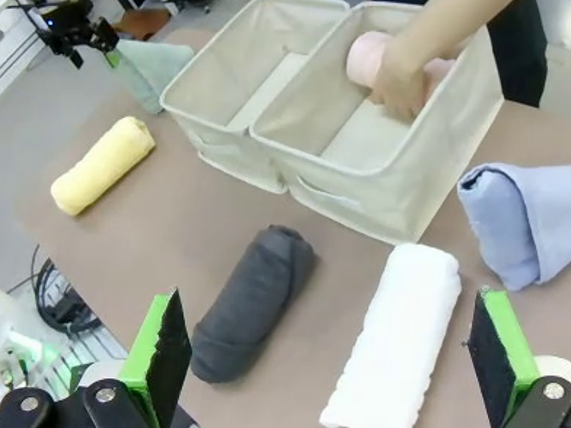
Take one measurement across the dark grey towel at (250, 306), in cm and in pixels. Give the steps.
Real size ≈ 7.5 cm
Endpoints: (223, 289), (276, 323)
Size in pixels = √((276 - 223)² + (323 - 289)²) = 63 px
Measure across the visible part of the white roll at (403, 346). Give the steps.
Real size ≈ 8.1 cm
Endpoints: (362, 329), (435, 360)
Size in pixels = √((435 - 362)² + (360 - 329)²) = 79 px
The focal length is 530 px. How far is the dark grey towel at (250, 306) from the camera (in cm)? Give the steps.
Distance from the camera = focal length · real size / size in pixels = 530 · 7.5 / 63 = 63.1 cm
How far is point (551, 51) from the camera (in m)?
1.948
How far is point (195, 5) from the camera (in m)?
3.249
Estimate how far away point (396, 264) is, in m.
0.558
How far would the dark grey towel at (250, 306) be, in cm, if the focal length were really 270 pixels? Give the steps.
Distance from the camera = focal length · real size / size in pixels = 270 · 7.5 / 63 = 32.1 cm
